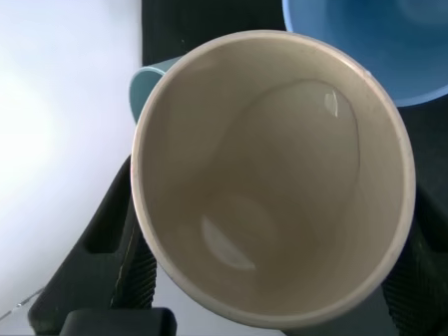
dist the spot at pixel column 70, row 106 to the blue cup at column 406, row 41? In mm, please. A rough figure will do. Roughly 324 mm.
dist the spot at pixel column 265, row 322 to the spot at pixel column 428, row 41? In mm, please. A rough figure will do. Roughly 185 mm.
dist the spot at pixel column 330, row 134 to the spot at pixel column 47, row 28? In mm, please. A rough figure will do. Roughly 313 mm.
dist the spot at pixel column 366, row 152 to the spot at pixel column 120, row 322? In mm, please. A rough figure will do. Roughly 76 mm.
